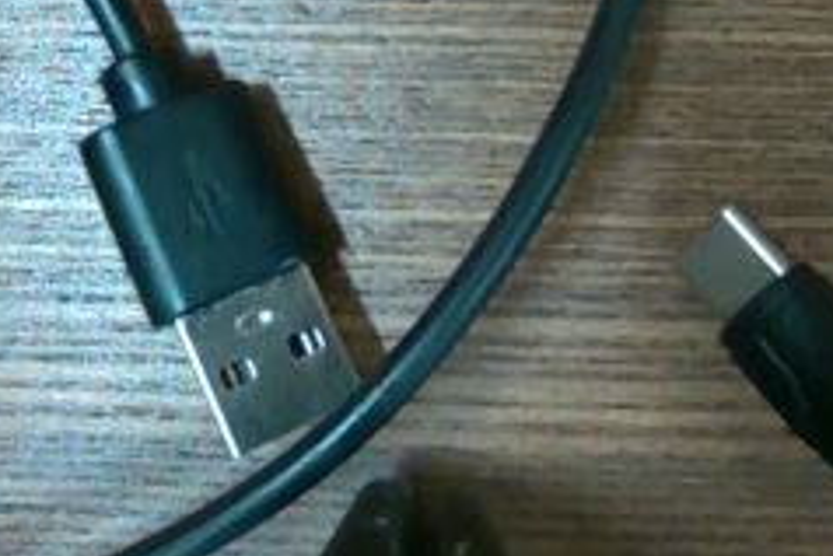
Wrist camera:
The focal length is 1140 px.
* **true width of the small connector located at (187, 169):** 0.6 in
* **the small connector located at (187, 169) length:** 1.3 in
